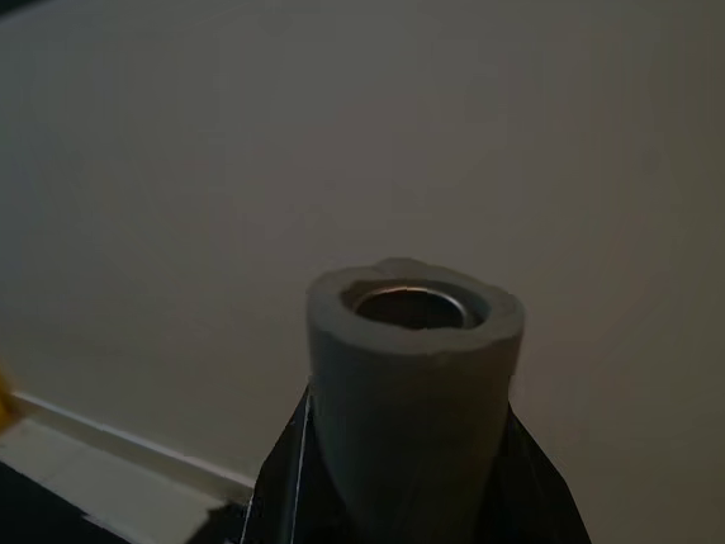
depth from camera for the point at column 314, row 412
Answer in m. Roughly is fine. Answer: 0.07 metres
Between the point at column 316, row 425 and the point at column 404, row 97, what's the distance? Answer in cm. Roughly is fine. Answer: 46 centimetres
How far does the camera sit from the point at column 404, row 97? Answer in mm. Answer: 491 millimetres
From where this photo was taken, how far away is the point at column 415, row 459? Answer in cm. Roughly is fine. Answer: 6 centimetres
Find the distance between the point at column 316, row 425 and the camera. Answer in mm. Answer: 73 millimetres
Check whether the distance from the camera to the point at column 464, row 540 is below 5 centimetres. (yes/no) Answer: No
